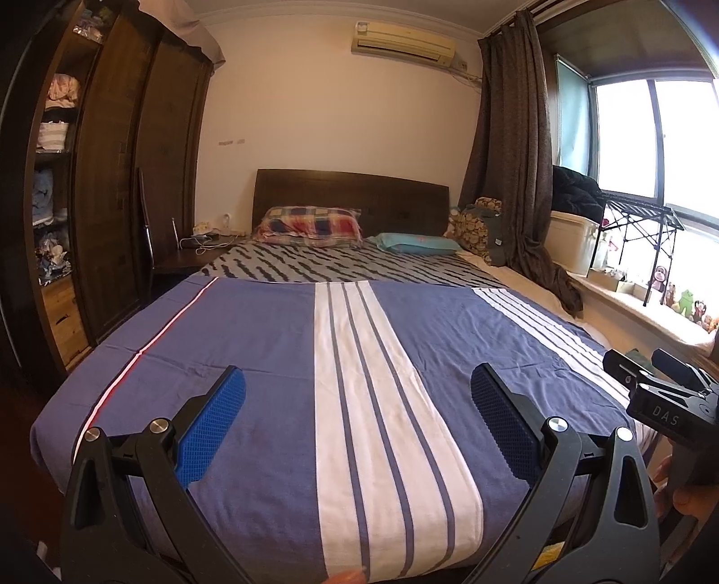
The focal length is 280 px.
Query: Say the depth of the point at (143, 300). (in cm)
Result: 130 cm.
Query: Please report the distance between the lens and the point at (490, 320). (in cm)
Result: 82 cm.
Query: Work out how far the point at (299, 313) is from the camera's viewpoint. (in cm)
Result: 75 cm.
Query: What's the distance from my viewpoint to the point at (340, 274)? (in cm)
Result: 116 cm.
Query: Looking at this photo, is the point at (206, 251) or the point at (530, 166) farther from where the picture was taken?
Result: The point at (206, 251).
